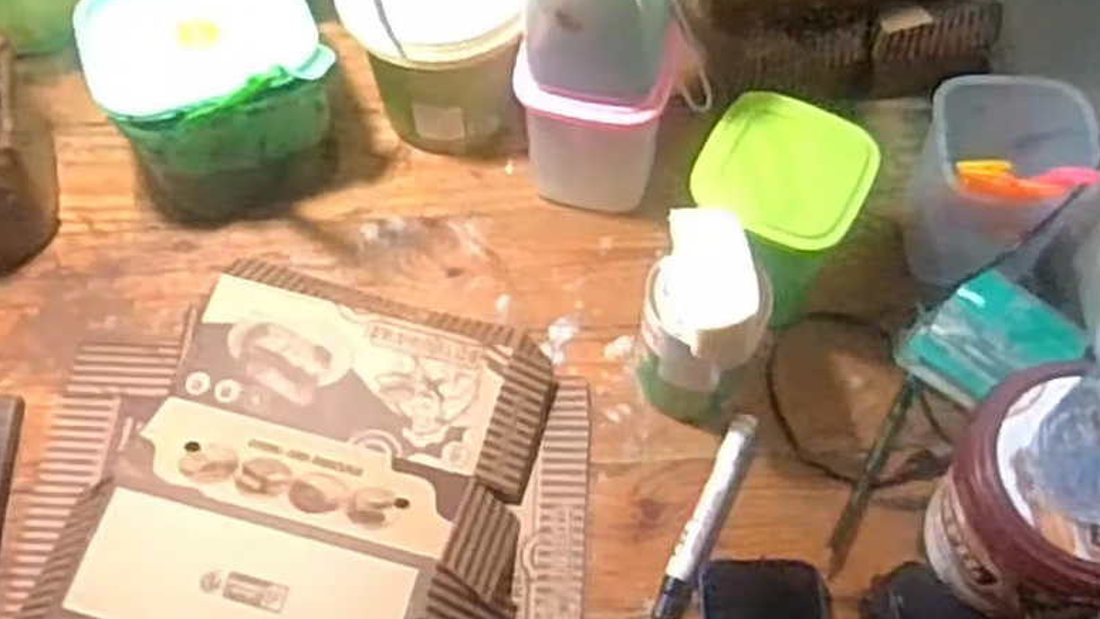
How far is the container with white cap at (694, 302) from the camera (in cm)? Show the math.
Edges: (719, 209), (685, 424)
True size ~ 13.3 cm
Size in the image = sqrt((719 - 685)**2 + (424 - 209)**2) = 218 px
Focal length ~ 1100 px
Depth = focal length * true size / size in the image = 1100 * 13.3 / 218 = 67.1 cm
